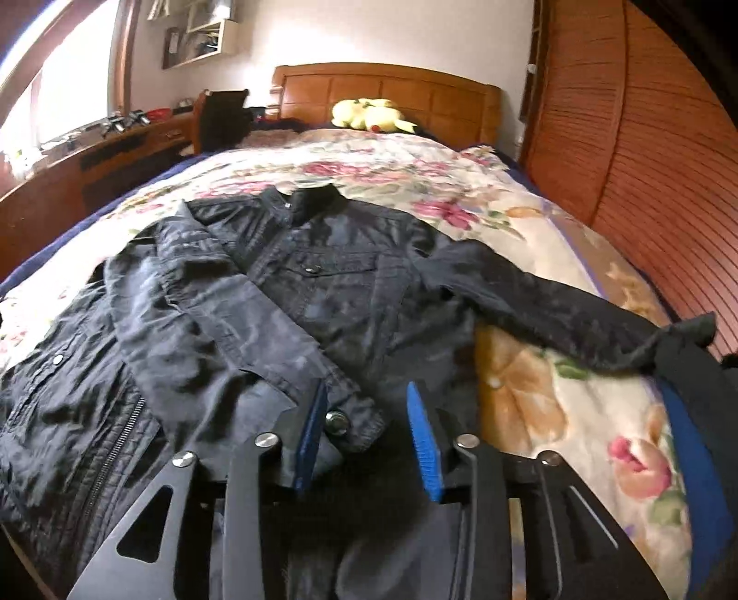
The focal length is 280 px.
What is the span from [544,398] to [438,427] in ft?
0.422

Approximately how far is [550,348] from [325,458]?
0.608 ft

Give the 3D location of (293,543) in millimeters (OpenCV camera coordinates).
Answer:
(-32, 97, 88)

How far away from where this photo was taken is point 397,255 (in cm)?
25.4

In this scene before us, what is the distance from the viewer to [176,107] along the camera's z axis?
1.039m

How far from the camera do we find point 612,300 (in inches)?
9.32

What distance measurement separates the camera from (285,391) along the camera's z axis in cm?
13.3

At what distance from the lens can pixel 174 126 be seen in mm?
1078

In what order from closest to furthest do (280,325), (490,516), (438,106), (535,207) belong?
1. (490,516)
2. (280,325)
3. (535,207)
4. (438,106)

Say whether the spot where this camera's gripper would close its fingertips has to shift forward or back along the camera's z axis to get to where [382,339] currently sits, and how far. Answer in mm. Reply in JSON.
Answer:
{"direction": "forward", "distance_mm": 49}

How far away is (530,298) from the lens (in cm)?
21.6

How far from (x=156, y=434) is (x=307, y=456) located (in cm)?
10.9

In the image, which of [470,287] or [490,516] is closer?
[490,516]

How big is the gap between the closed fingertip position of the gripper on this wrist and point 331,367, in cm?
2.4

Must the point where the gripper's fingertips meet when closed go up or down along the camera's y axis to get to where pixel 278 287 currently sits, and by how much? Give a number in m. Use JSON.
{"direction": "up", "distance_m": 0.055}

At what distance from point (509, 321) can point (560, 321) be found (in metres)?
0.052

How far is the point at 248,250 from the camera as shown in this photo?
25.6cm

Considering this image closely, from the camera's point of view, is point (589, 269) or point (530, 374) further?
point (589, 269)

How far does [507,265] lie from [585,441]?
0.552 feet

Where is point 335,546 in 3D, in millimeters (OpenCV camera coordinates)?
(-14, 98, 89)

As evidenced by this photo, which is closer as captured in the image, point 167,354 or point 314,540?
point 314,540

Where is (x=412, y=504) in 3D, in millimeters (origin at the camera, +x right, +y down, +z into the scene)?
(19, 84, 103)

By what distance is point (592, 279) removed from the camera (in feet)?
0.866

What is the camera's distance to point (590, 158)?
68.1 centimetres

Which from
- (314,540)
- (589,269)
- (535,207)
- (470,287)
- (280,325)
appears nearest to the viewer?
(314,540)

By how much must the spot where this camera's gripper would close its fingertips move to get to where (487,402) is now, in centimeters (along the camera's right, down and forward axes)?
(7.1, 1.9, 2.9)

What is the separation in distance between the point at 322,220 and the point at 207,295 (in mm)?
158
